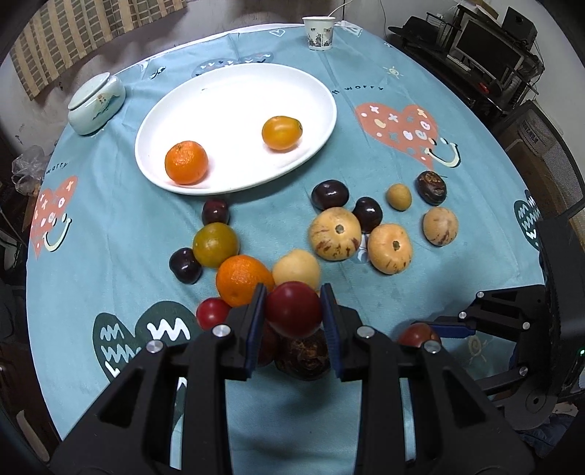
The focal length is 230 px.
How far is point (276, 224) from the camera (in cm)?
21.0
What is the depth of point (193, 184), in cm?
21.4
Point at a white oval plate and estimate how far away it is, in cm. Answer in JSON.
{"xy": [234, 91], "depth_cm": 28.7}
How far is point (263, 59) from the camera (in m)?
0.348
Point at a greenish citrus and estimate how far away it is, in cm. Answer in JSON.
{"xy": [216, 244], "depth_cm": 16.7}
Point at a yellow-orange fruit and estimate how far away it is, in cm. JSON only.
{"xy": [281, 133], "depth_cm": 21.2}
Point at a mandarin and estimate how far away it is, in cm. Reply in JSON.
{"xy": [186, 162], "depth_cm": 19.1}
